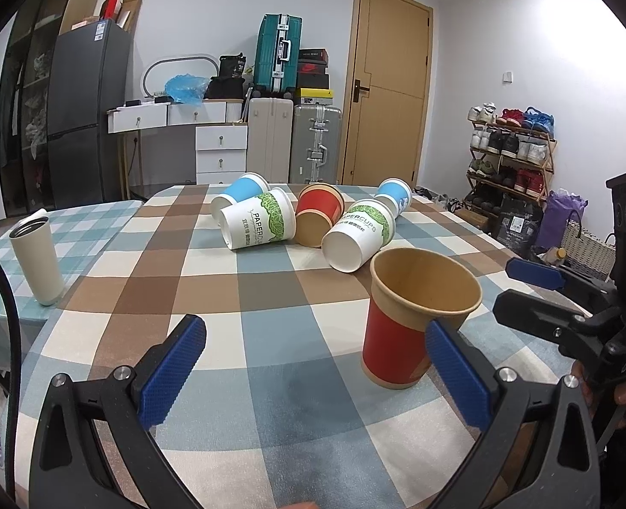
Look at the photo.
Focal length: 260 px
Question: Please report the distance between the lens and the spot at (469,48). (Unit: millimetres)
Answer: Looks like 1655 millimetres.

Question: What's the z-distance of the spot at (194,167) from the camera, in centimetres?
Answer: 192.4 centimetres.

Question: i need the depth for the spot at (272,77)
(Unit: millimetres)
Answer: Depth: 1471 millimetres.

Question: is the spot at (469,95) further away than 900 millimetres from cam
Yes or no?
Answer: Yes.

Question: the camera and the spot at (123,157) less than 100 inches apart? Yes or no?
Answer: Yes.

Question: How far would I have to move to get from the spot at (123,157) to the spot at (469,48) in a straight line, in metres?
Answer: ~3.304 metres

